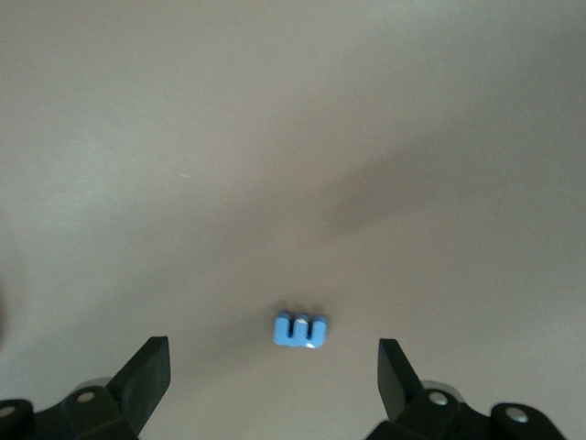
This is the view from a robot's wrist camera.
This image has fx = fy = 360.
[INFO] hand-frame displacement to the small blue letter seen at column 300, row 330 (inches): 0.5 right / 0.9 down / 3.7 forward
